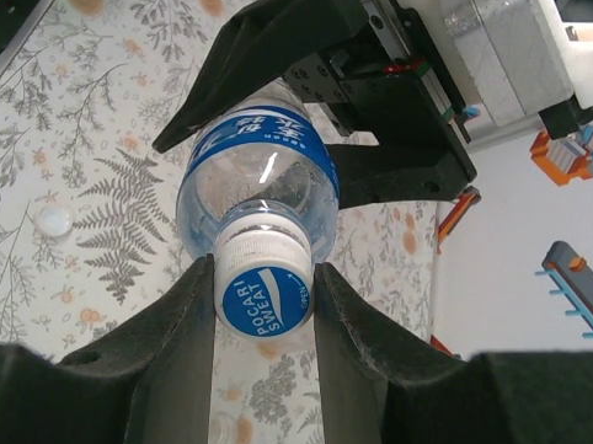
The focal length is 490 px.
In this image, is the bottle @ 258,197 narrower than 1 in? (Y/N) N
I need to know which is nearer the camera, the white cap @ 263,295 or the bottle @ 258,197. The white cap is the nearer one.
